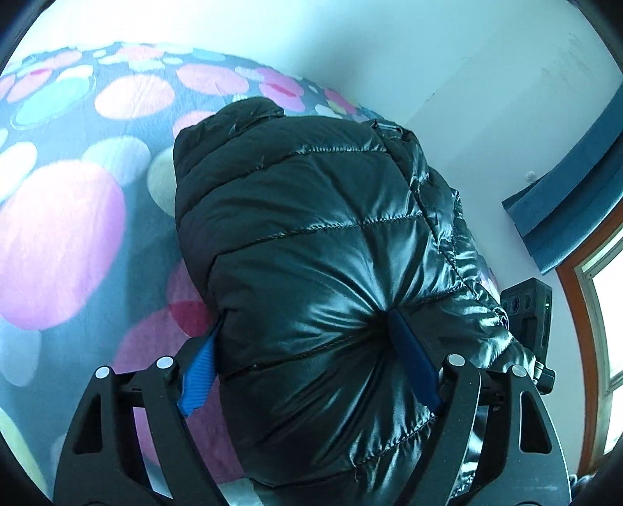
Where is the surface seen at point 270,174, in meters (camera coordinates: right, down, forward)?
(-0.022, -0.040, 0.119)

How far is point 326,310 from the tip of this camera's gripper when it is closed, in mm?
32

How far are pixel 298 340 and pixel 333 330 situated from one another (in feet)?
0.054

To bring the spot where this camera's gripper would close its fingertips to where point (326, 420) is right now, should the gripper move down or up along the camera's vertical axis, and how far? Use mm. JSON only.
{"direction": "down", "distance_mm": 33}

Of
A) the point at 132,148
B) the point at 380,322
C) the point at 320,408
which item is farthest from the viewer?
the point at 132,148

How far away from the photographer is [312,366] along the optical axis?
0.301 ft

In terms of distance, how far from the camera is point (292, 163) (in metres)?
0.122

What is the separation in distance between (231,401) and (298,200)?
3.99 inches

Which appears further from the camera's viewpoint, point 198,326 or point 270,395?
point 198,326

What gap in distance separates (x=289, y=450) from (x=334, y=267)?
8.4 centimetres

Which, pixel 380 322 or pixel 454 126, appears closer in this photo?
pixel 380 322

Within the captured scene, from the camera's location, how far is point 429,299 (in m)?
0.127

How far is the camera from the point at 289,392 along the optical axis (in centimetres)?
8.4

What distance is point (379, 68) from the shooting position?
0.641 m

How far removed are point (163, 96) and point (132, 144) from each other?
0.431 ft

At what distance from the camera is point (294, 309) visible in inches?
3.77

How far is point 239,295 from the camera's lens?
0.098 m

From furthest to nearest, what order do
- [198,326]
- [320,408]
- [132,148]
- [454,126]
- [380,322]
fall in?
[454,126] > [132,148] > [198,326] > [380,322] > [320,408]

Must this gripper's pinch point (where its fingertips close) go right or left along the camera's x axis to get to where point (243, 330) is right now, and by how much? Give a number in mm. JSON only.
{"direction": "left", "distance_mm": 28}

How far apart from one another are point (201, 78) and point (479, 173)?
0.893 meters

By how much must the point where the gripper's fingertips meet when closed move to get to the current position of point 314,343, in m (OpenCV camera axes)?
(0.001, 0.004, -0.035)

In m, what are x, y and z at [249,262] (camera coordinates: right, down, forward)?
(-0.028, 0.005, 0.102)

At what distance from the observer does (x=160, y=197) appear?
188 millimetres

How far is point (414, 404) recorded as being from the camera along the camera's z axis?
0.088m

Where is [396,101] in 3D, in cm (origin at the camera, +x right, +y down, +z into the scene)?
(33.8, -60.5, 79.6)

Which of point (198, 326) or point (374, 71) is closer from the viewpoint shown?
point (198, 326)

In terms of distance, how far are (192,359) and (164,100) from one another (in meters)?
0.361
